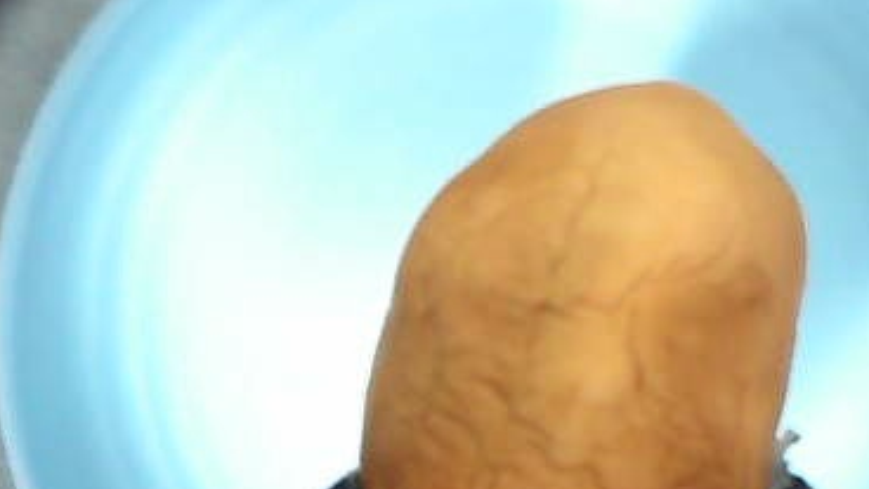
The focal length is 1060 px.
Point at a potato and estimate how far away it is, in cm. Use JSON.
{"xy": [584, 350], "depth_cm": 10.7}
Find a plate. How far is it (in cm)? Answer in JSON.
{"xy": [249, 131], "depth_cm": 21.7}
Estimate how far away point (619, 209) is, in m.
0.111
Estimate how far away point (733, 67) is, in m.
0.213
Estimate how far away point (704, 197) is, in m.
0.114
